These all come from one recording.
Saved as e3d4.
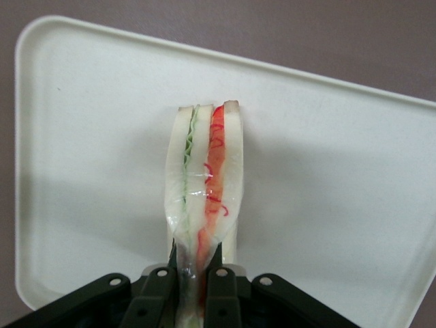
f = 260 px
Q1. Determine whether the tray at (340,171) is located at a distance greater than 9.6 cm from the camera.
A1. Yes.

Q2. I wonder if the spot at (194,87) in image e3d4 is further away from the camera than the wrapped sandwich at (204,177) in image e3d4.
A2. Yes.

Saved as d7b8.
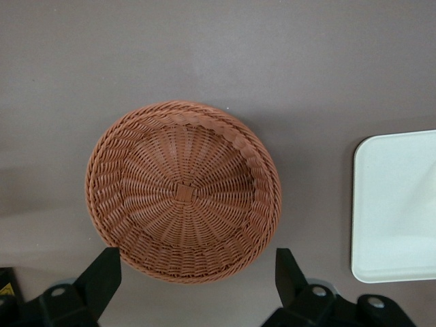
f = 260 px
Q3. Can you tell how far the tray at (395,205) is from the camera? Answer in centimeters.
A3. The depth is 43.3 cm.

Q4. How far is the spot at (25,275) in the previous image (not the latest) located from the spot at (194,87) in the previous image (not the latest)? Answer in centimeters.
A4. ~24.1 cm

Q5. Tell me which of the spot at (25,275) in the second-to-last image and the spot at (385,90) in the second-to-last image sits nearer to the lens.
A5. It looks like the spot at (385,90) in the second-to-last image is nearer.

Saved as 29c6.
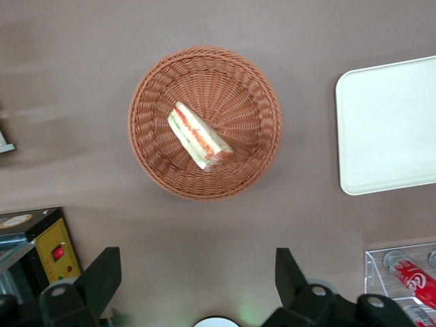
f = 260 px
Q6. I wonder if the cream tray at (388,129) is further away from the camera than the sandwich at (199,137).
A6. Yes.

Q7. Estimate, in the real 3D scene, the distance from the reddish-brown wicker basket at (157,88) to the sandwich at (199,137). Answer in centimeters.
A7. Estimated: 13.8 cm.

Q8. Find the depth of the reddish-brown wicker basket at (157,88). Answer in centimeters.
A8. Estimated at 51.0 cm.

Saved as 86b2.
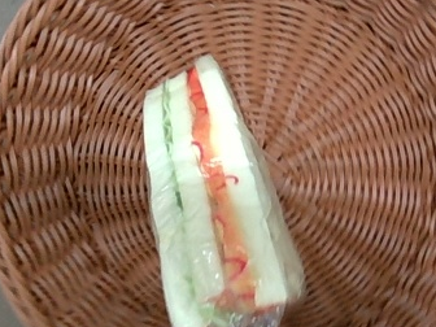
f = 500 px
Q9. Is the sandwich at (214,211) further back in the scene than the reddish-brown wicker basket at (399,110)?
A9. No.

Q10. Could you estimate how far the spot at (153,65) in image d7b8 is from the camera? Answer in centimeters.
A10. 39.2 cm.

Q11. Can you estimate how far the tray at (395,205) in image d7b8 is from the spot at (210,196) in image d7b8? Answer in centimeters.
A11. Close to 30.5 cm.

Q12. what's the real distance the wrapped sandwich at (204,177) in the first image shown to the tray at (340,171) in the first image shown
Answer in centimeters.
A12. It comes to 13.9 cm.

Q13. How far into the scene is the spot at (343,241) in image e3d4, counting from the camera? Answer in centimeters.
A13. Looks like 24.4 cm.

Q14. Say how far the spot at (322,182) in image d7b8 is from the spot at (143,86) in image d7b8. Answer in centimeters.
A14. Approximately 32.3 cm.

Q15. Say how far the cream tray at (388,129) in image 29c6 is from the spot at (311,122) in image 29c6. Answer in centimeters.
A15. Looks like 16.4 cm.

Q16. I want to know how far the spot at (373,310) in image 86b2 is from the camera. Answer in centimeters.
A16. 30.0 cm.

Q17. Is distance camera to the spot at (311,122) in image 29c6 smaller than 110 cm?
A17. Yes.

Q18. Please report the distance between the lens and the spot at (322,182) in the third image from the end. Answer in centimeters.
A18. Somewhere near 43.1 cm.

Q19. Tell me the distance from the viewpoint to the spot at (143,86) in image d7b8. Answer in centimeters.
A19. 40.1 cm from the camera.

